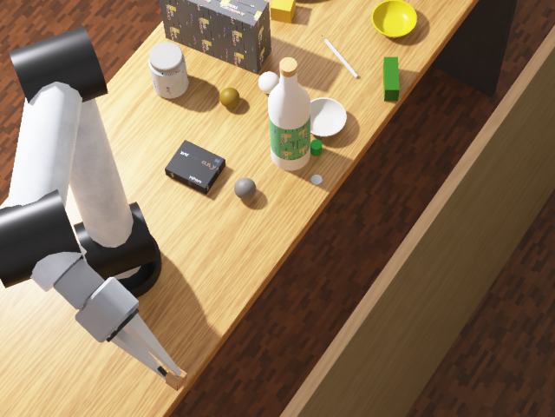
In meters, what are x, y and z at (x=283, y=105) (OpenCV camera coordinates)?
(0.010, -0.181, 2.190)

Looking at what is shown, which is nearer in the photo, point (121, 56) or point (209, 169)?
point (209, 169)

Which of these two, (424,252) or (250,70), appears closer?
(424,252)

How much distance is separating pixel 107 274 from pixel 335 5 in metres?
0.78

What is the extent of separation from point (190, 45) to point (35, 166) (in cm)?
78.2

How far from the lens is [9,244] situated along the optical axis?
1.73 m

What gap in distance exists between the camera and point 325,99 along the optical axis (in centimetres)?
241.2

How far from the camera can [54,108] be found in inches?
71.59

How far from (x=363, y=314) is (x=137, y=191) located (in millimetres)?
723

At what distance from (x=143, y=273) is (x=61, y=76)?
20.40 inches

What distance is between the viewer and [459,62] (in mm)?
3161

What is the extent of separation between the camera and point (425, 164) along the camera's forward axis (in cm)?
310.8

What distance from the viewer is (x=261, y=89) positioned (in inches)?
95.74

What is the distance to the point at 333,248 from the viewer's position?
9.860 ft

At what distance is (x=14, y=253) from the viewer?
1.73 metres

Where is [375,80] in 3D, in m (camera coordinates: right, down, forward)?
(0.195, -0.254, 2.461)

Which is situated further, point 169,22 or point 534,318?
point 534,318
